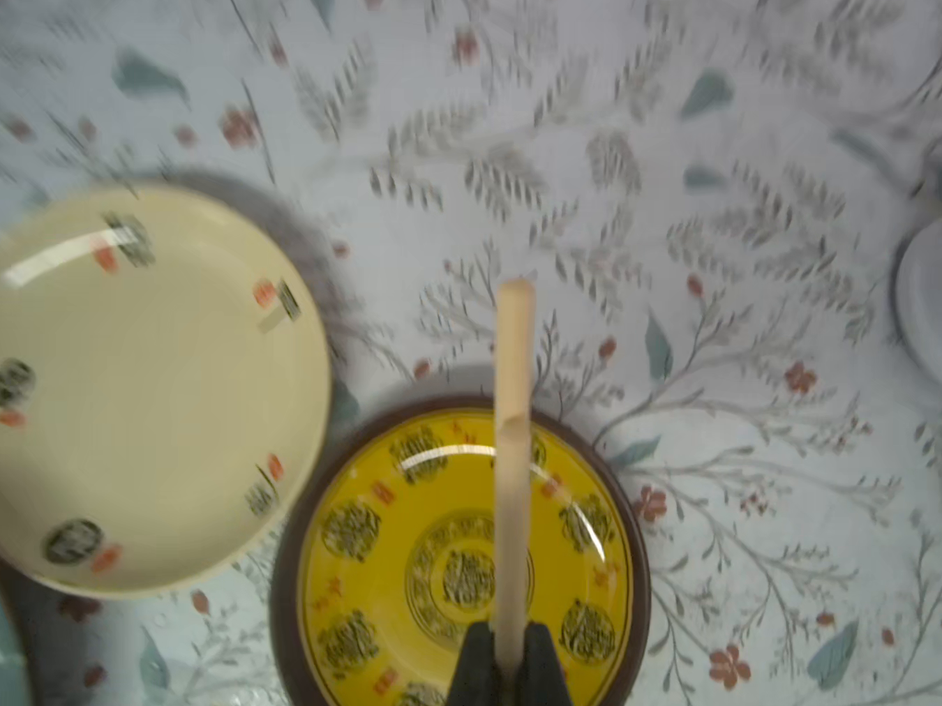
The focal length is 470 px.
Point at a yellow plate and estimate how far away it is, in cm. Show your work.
Position in the image: (130, 376)
Edge pixels: (18, 225), (237, 555)
Size in the image = sqrt((237 - 18)**2 + (555 - 225)**2) = 396 px
Real size ~ 15.4 cm
Depth = focal length * real size / size in the image = 470 * 15.4 / 396 = 18.3 cm
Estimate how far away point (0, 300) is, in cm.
19.1
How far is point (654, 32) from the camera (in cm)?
23.0
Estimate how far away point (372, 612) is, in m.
0.201
